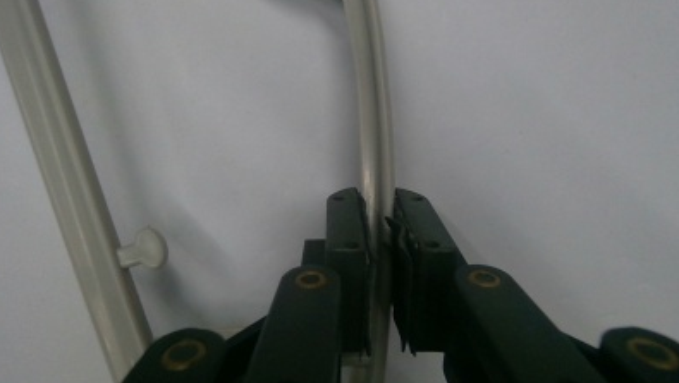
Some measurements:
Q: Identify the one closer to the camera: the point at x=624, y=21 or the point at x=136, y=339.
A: the point at x=136, y=339
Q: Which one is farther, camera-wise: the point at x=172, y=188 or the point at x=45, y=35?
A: the point at x=172, y=188
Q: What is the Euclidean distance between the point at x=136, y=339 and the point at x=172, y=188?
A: 0.045 m
